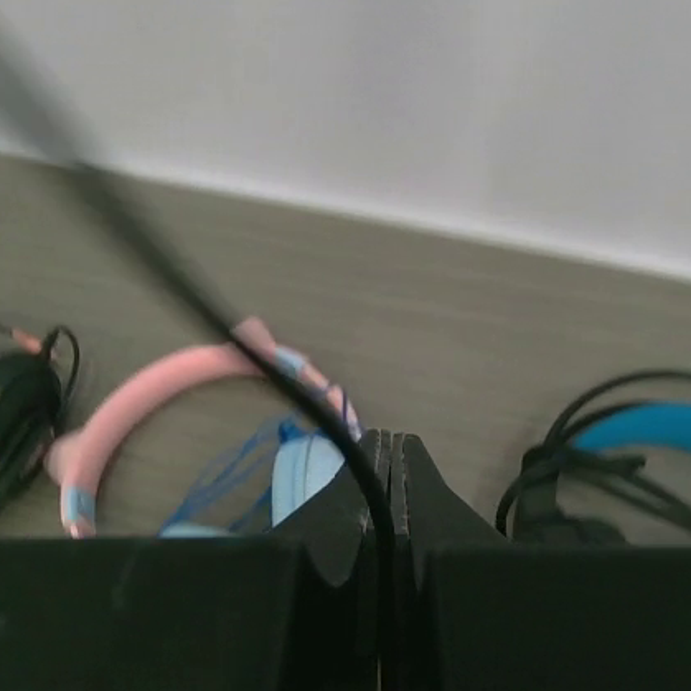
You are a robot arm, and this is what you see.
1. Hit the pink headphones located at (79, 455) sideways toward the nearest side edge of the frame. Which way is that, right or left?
Left
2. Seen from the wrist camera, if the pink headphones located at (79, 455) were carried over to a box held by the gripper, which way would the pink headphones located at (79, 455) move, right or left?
Right
